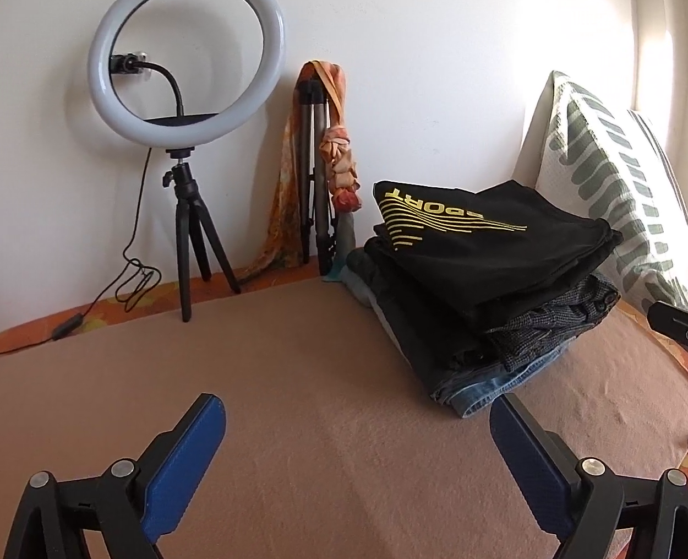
Operator: In this picture, how far from the camera is the spot at x=636, y=198? Tell me briefly.
Robot: That's 20.4 inches.
Operator: Please give distance of the spot at x=472, y=35 from the spot at x=602, y=215. Tell me briefly.
Robot: It comes to 18.2 inches.
Operator: Is the spot at x=472, y=35 further away from the camera than the spot at x=507, y=371?
Robot: Yes
Operator: Please tell me the depth of the spot at x=182, y=357 as seen from the camera. Tell me briefly.
Robot: Approximately 14.6 inches.
Operator: Give the 3D distance separating the spot at x=214, y=437 and the spot at x=444, y=179. Tell me briefly.
Robot: I get 25.3 inches.
